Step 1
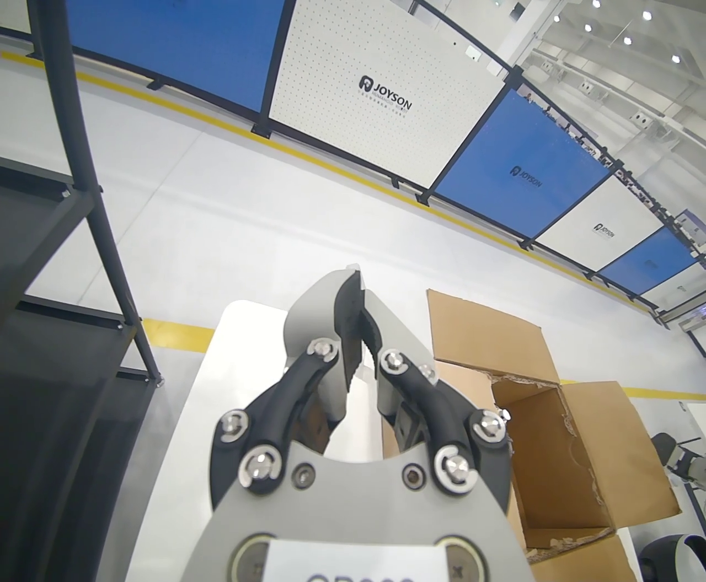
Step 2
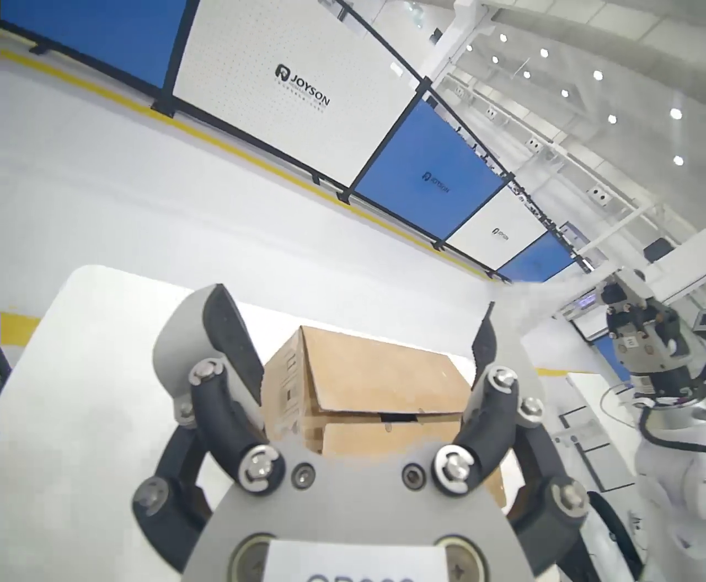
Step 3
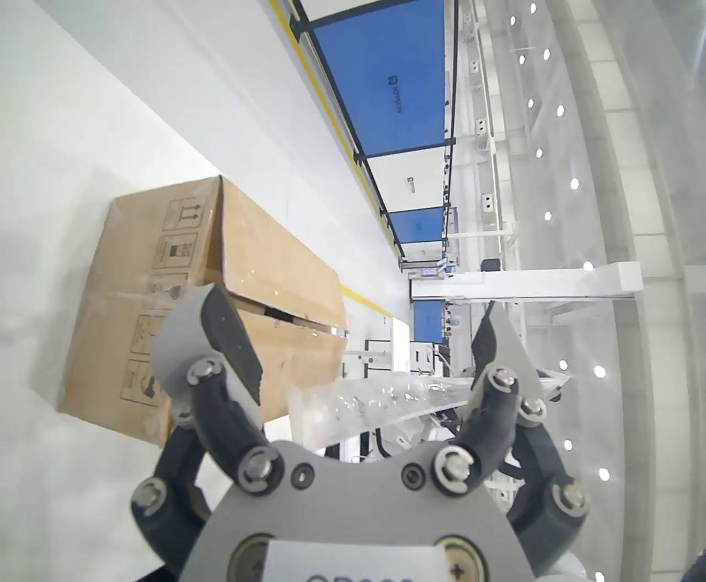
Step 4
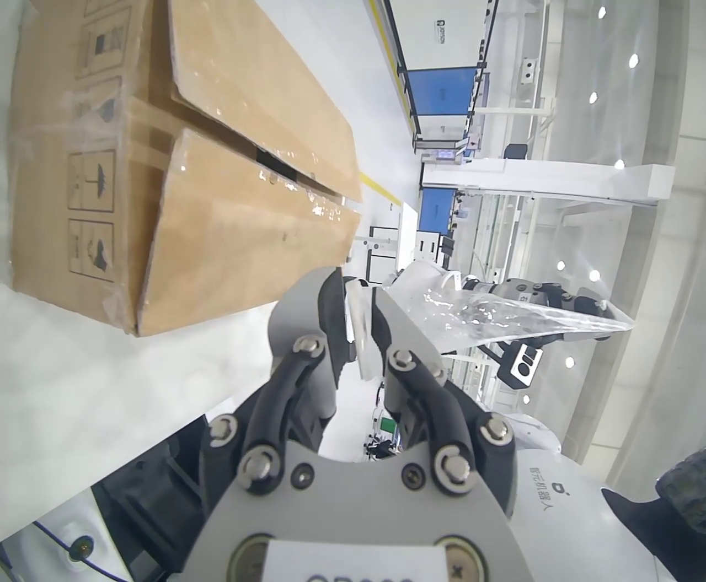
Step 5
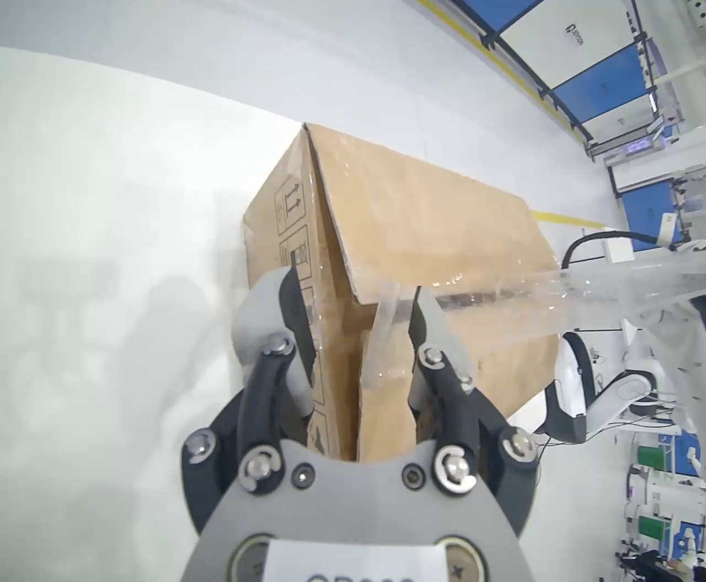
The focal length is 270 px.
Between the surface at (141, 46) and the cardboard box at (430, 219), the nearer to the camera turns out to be the cardboard box at (430, 219).
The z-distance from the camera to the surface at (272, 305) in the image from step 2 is 50in.
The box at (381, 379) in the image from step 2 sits 13in from the camera.
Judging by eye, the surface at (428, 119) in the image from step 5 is 60in from the camera.
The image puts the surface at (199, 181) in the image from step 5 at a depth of 10in.
